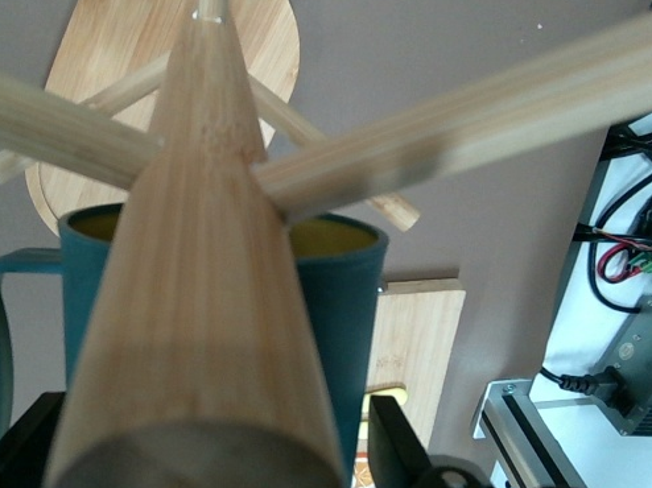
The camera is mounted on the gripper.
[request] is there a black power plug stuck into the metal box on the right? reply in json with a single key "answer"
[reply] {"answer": "yes"}
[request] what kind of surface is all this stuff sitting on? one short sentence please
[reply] it's sitting on a plain, smooth grey-brown surface.
[request] what's the side-to-side gap from the fingers to the cup located at <346, 292>
I need it in cm.
[reply] 3.1 centimeters right.
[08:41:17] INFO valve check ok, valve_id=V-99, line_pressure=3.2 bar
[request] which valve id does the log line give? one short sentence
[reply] the valve id in the log is V-99.
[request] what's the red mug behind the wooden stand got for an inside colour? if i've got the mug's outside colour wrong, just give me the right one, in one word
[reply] teal
[request] If I'm looking through this camera, how far away is the cup located at <346, 292> (cm)?
[reply] Roughly 11.0 centimeters from the viewpoint.
